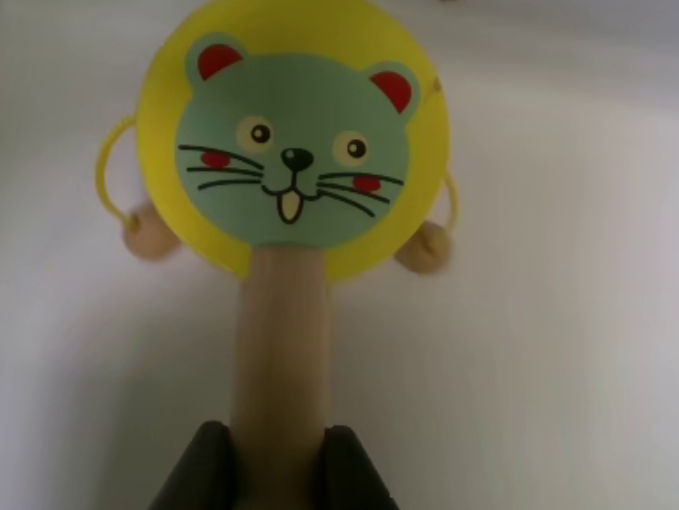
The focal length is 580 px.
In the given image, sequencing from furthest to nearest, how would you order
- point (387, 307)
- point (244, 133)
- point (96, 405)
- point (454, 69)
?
1. point (454, 69)
2. point (387, 307)
3. point (96, 405)
4. point (244, 133)

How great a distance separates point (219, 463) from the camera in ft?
0.26

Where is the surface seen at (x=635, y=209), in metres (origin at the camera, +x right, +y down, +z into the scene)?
(0.081, -0.013, 0.169)

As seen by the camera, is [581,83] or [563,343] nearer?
[563,343]

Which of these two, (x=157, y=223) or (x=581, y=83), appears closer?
(x=157, y=223)

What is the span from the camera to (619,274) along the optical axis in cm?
16.3

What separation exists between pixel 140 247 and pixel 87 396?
35 millimetres

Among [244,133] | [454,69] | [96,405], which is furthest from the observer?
[454,69]

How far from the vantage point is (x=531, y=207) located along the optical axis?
0.16 m

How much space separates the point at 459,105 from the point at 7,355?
0.13 m

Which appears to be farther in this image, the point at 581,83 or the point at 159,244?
the point at 581,83

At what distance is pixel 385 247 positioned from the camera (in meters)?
0.10

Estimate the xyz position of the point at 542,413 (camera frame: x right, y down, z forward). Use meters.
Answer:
(0.049, 0.039, 0.147)

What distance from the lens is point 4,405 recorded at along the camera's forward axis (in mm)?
116

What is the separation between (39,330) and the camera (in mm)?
122

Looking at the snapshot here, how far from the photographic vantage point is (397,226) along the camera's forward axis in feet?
0.33

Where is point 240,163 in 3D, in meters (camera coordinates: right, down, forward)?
(-0.016, -0.015, 0.094)

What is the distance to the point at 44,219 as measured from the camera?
128 millimetres

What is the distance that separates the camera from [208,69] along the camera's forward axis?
0.309 feet

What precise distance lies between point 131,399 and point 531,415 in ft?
0.31

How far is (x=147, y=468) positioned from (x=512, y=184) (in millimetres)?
116

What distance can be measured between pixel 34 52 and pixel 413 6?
104 millimetres
